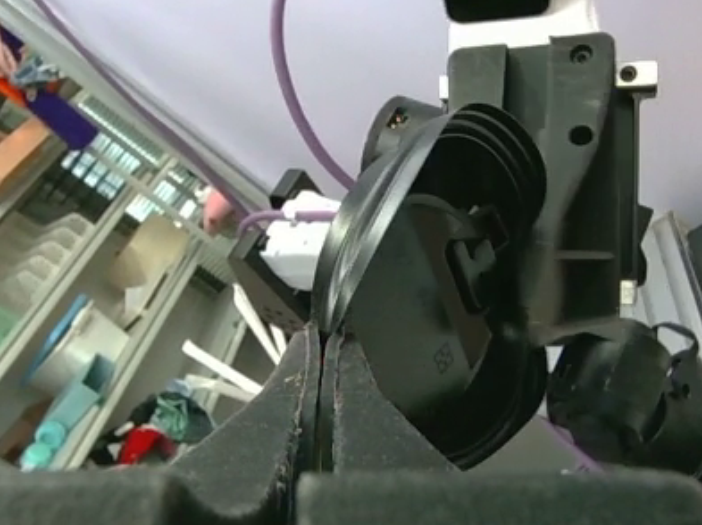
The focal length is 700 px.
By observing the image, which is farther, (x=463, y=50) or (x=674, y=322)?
(x=674, y=322)

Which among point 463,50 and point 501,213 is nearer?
point 501,213

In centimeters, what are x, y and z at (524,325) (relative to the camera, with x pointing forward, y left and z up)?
(18.3, -4.5, -1.7)

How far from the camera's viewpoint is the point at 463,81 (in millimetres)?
252

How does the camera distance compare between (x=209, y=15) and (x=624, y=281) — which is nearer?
(x=624, y=281)

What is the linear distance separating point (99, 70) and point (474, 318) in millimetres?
658

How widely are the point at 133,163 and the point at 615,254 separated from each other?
2546 mm

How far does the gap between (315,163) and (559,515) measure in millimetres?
720

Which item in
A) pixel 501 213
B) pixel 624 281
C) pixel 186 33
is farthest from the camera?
pixel 186 33

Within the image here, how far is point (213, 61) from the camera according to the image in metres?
0.711

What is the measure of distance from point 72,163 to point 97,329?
2.045 ft

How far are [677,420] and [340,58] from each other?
43.0 cm

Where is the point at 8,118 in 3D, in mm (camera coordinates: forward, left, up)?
(2271, 1114, 468)

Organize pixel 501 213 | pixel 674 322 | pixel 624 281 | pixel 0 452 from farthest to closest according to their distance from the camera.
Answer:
pixel 0 452 > pixel 674 322 > pixel 624 281 > pixel 501 213

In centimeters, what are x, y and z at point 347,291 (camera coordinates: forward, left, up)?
(13.6, 0.1, -0.6)

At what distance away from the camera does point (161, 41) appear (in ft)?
2.316

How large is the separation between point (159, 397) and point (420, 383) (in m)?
2.270

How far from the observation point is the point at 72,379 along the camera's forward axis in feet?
7.092

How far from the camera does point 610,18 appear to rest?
24.49 inches

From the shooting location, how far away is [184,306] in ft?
8.719

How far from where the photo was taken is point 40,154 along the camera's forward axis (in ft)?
7.209

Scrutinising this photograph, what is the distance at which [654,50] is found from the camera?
0.630 metres

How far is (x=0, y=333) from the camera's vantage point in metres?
2.064
